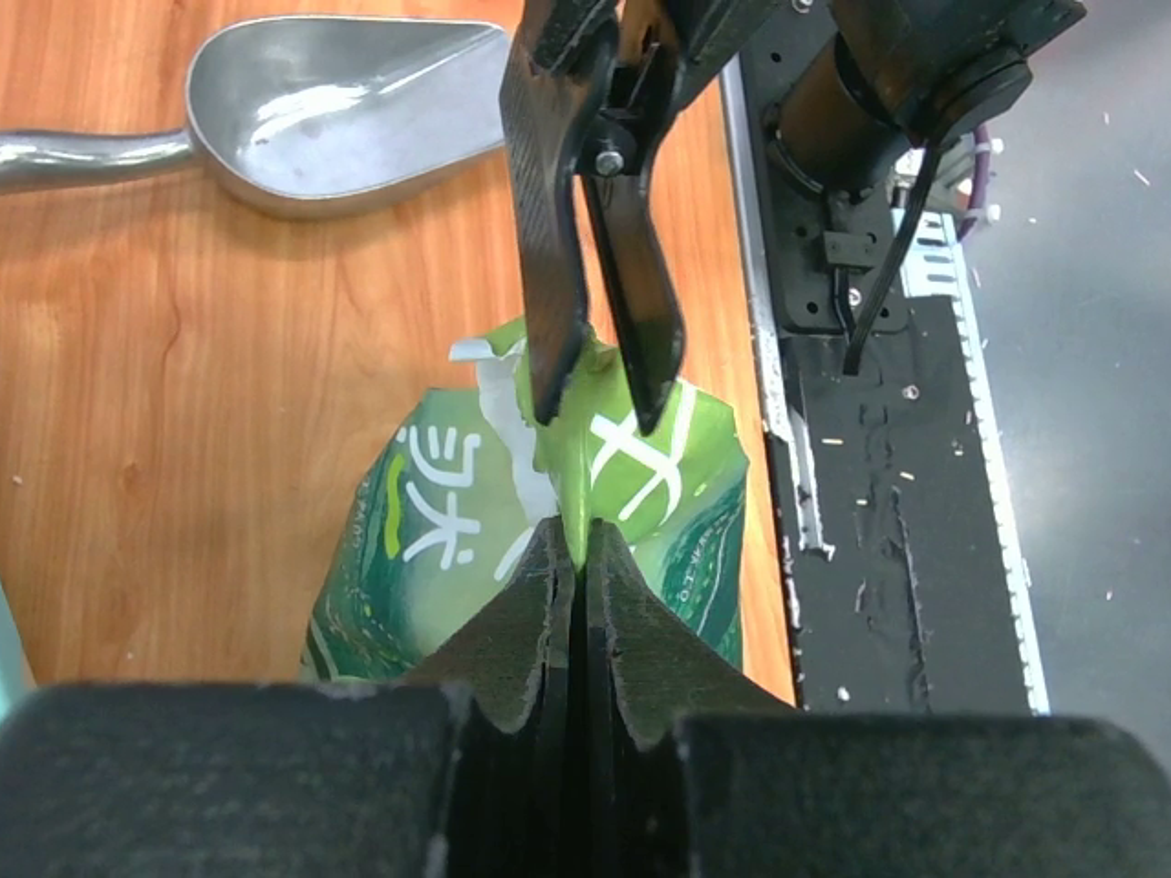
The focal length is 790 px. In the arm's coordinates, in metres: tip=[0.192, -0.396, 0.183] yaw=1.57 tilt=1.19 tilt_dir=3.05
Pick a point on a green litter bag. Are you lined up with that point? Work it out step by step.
Green litter bag: pixel (478, 471)
Where the gripper would land if lowered straight down: (481, 610)
Gap right in the image ≈ -0.018 m
Gap up in the image ≈ 0.017 m
Image right, in the arm's axes = (cos(yaw), sin(yaw)) = (cos(1.57), sin(1.57)) = (0.001, 1.000)
Image up, in the arm's axes = (-sin(yaw), cos(yaw)) = (-1.000, 0.001)
Move = gap right * image right + gap up * image up = -0.018 * (0.001, 1.000) + 0.017 * (-1.000, 0.001) = (-0.017, -0.018) m
Goal = tip + move = (0.192, -0.396) + (-0.017, -0.018) = (0.175, -0.414) m
Distance to move = sqrt((-0.017)^2 + (-0.018)^2) = 0.025 m
Lined up (within 0.02 m)? 0.025 >= 0.02, so no
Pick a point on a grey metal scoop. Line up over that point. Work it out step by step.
Grey metal scoop: pixel (337, 105)
Where the gripper would land if lowered straight down: (481, 610)
Gap right in the image ≈ -0.074 m
Gap up in the image ≈ 0.210 m
Image right, in the arm's axes = (cos(yaw), sin(yaw)) = (cos(1.57), sin(1.57)) = (0.001, 1.000)
Image up, in the arm's axes = (-sin(yaw), cos(yaw)) = (-1.000, 0.001)
Move = gap right * image right + gap up * image up = -0.074 * (0.001, 1.000) + 0.210 * (-1.000, 0.001) = (-0.210, -0.074) m
Goal = tip + move = (0.192, -0.396) + (-0.210, -0.074) = (-0.018, -0.470) m
Distance to move = sqrt((-0.210)^2 + (-0.074)^2) = 0.223 m
Lined up before the move (within 0.02 m)? 0.223 >= 0.02, so no
